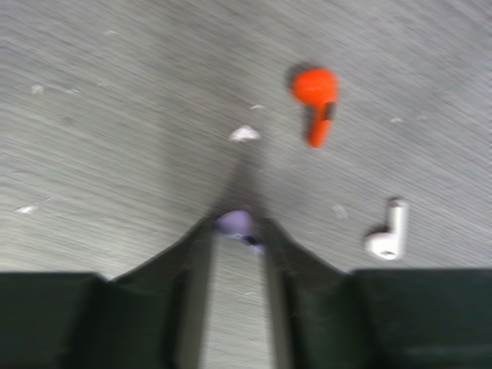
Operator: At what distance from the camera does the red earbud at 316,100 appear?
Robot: 115 mm.
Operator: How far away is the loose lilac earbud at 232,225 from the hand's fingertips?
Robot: 3 mm.
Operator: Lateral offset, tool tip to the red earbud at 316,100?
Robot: Right by 31 mm.
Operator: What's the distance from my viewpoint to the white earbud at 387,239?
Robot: 155 mm.
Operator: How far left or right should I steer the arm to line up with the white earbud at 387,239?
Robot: Right by 77 mm.
